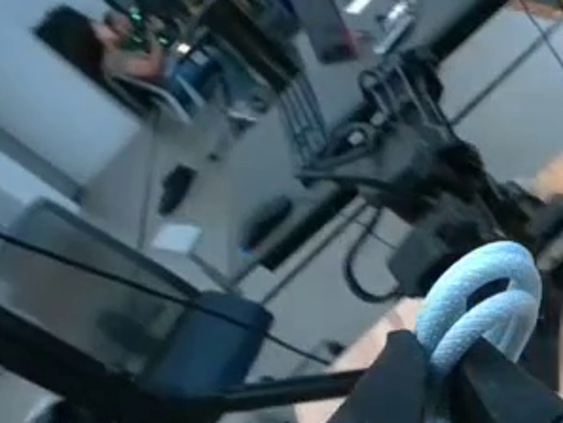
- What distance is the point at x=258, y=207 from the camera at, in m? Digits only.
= 1.181
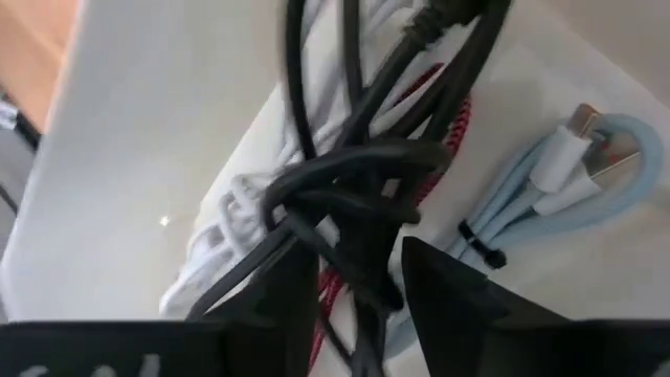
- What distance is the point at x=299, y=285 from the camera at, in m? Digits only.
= 0.072
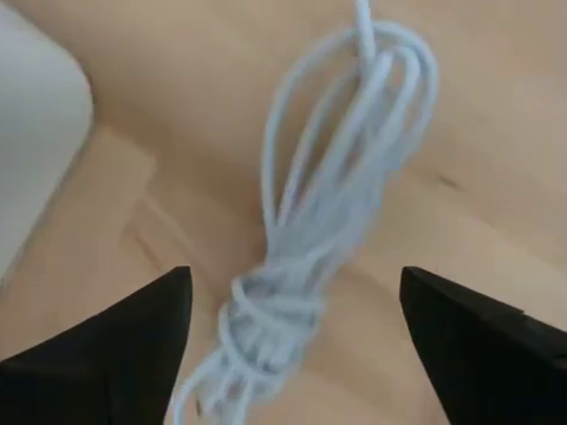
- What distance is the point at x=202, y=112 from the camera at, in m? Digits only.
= 0.147
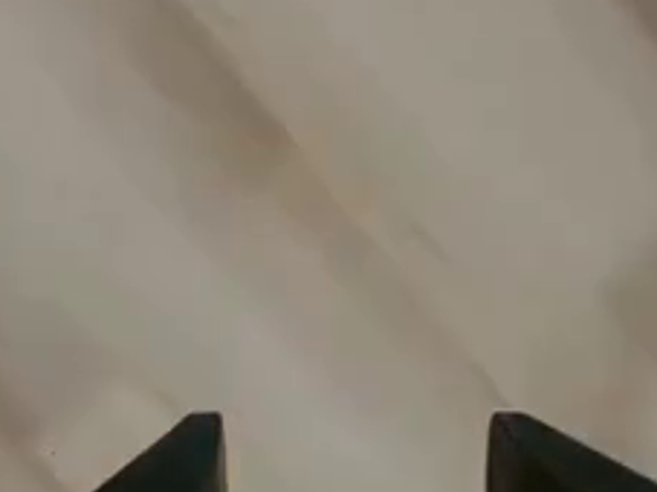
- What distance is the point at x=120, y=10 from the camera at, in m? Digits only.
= 0.301
